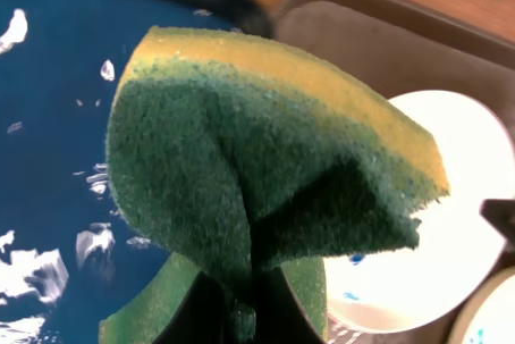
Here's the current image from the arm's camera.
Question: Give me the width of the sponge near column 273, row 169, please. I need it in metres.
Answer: 0.067

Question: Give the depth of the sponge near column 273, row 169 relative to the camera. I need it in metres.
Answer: 0.078

